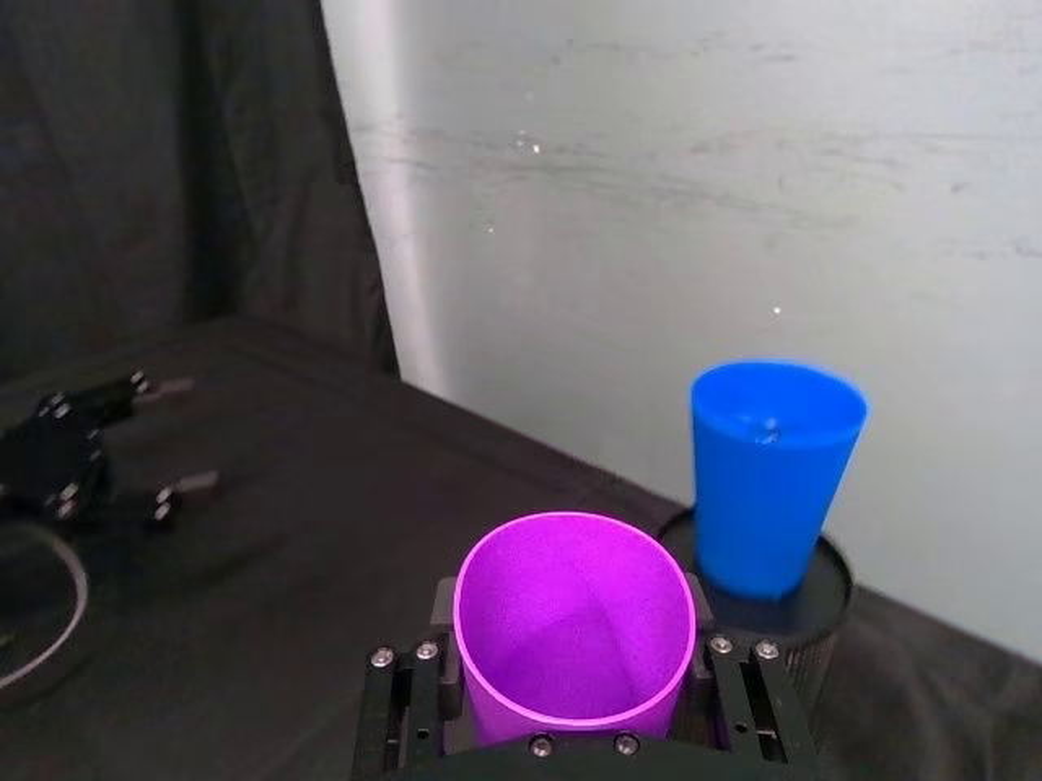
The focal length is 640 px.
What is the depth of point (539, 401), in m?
0.970
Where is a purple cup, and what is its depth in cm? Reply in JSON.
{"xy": [573, 609], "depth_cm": 17.4}
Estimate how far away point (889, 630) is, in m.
0.357
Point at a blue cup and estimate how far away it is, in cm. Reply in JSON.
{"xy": [775, 423], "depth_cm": 27.4}
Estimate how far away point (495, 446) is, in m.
0.539
